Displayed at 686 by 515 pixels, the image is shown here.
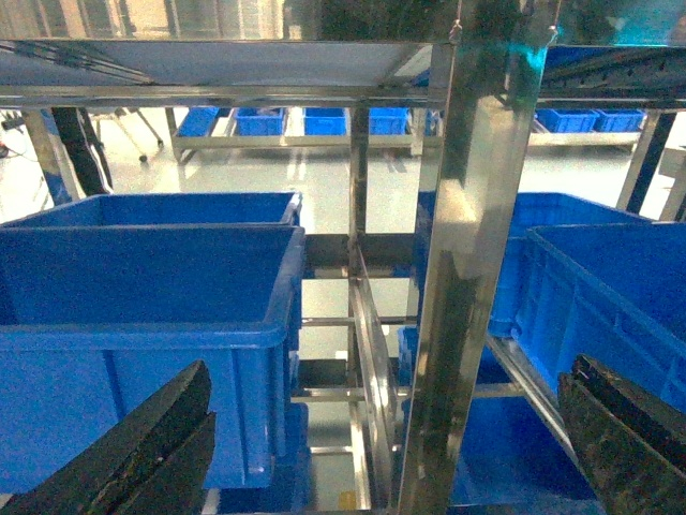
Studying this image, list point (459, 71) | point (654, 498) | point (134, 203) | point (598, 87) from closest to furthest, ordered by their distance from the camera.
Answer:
point (654, 498)
point (459, 71)
point (598, 87)
point (134, 203)

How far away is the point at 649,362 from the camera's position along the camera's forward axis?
35.6cm

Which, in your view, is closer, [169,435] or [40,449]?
[169,435]

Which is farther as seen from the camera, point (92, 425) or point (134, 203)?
point (134, 203)

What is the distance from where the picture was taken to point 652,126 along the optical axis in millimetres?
939

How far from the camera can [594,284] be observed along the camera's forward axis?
42.9cm

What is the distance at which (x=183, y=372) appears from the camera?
9.9cm

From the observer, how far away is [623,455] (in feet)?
0.269

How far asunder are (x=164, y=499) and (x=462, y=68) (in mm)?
160

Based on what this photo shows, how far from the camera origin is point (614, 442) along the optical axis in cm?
8.4

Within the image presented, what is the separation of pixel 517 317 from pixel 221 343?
0.447 m

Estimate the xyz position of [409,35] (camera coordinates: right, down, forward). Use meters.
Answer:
(0.020, -0.084, 0.155)

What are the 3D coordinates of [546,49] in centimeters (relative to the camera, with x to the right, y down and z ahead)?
(7.0, -8.0, 15.8)

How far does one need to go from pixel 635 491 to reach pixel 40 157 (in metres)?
1.158

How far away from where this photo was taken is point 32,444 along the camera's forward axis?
37.5 cm

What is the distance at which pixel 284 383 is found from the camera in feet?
1.400

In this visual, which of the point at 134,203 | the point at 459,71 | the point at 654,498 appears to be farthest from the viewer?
the point at 134,203

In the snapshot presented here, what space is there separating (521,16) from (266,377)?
304mm

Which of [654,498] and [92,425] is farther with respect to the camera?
[92,425]

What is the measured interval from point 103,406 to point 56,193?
0.826m

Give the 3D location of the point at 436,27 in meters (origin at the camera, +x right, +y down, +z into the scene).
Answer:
(0.029, -0.085, 0.152)

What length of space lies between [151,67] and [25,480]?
37.8 centimetres

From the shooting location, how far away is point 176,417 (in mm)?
83
